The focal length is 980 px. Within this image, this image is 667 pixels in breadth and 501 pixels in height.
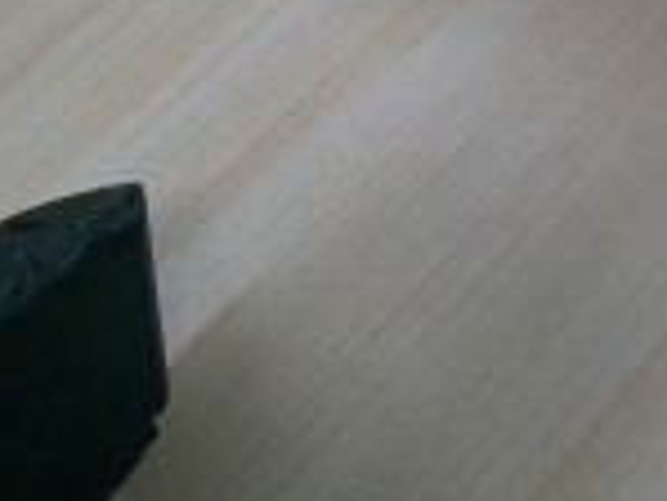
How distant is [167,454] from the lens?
102mm

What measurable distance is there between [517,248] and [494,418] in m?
0.02

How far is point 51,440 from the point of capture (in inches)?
2.93

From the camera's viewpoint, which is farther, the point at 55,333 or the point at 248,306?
the point at 248,306

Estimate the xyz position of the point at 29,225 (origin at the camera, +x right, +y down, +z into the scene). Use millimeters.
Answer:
(-22, -2, 80)

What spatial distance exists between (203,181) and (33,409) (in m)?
0.04

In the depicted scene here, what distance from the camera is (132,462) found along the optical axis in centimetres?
8.6

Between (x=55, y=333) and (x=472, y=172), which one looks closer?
(x=55, y=333)

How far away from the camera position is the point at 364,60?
0.11 meters

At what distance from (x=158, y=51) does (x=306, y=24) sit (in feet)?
0.06

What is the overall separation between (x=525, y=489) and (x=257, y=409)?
0.03m

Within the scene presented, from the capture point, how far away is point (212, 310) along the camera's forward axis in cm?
10.7

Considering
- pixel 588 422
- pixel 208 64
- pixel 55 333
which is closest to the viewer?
pixel 55 333

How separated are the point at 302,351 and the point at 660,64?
0.05 meters

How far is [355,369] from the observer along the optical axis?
3.98 inches

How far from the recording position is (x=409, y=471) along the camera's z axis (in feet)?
0.32

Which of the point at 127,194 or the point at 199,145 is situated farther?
the point at 199,145

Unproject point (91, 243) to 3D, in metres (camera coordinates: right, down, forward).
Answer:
(-0.017, -0.001, 0.077)

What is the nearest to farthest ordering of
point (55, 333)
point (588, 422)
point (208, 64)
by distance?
1. point (55, 333)
2. point (588, 422)
3. point (208, 64)

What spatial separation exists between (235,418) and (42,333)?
0.03 m

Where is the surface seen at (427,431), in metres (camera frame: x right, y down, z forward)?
(0.010, 0.018, 0.098)

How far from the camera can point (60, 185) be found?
11.6cm

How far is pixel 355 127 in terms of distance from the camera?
0.365ft
